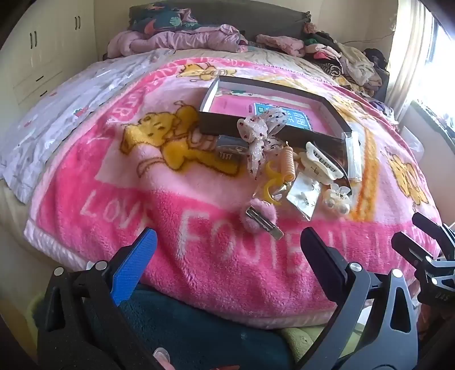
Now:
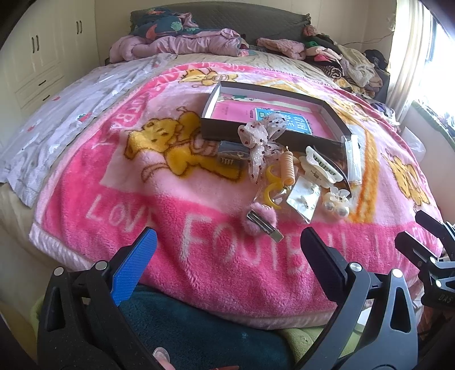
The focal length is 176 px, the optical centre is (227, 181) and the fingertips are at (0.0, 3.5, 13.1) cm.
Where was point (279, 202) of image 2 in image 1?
[278, 199]
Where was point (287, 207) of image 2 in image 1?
[287, 204]
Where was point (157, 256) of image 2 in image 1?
[154, 254]
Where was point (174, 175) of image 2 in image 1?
[171, 170]
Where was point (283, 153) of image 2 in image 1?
[282, 148]
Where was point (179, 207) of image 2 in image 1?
[175, 202]
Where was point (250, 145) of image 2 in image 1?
[249, 139]
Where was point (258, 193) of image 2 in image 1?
[258, 188]
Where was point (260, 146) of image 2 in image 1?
[260, 140]
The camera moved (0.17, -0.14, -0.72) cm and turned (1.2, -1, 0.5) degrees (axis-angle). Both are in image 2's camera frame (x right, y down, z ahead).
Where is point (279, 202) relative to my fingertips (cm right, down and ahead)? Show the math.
Match in image 1: (278, 199)
Lens distortion: small
Without the rotation = (278, 199) rotated by (-1.2, 1, -0.5) degrees = (282, 202)
Parallax in x = 282 - 279 = 3 px, too small to triangulate
Depth by eye ≈ 21.1 cm
Right of the camera ≈ 6.5 cm
Down from the camera ≈ 2.6 cm
Offset = (right, down, depth) - fingertips = (6.5, 2.6, 21.1) - (0.0, 3.5, 13.1) = (6.5, -0.9, 8.0) cm
If I closed now, would that point be between the fingertips? no
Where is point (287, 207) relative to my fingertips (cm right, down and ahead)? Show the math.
Match in image 1: (287, 204)
Lens distortion: small
Without the rotation = (287, 204) rotated by (-1.2, 1, -0.5) degrees = (291, 207)
Parallax in x = 291 - 287 = 4 px, too small to triangulate
Depth by eye ≈ 21.0 cm
Right of the camera ≈ 7.6 cm
Down from the camera ≈ 3.3 cm
Offset = (right, down, depth) - fingertips = (7.6, 3.3, 21.0) - (0.0, 3.5, 13.1) = (7.6, -0.2, 7.9) cm
If I closed now, would that point be between the fingertips? no
